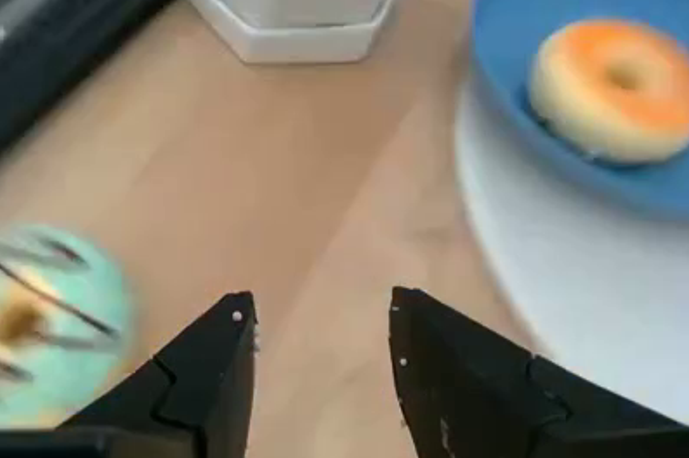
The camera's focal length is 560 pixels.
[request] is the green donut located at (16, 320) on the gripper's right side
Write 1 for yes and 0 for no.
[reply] 0
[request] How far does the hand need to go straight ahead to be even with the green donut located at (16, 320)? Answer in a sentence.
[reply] Measured along the approach axis, the fingertips are short of the green donut located at (16, 320) by 3.2 inches.
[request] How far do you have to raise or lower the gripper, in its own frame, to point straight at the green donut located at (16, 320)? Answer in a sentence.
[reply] The up/down move of the end effector in its own frame that lines it up with the green donut located at (16, 320) is 2.1 inches down.
